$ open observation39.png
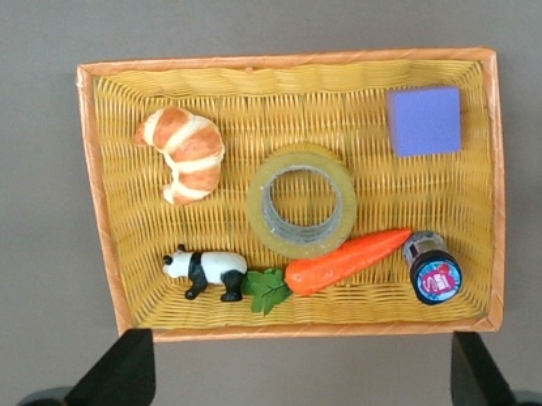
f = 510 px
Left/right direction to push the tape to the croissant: left.
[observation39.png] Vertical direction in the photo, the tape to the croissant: up.
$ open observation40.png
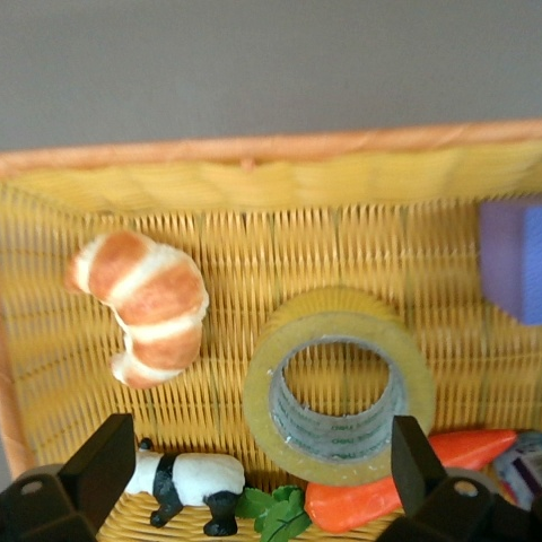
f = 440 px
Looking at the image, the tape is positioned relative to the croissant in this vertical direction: down.
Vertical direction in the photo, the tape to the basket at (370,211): up.
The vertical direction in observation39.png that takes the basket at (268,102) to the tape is down.
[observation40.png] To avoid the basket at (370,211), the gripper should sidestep left.
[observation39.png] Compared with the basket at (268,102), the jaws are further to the right in the image.
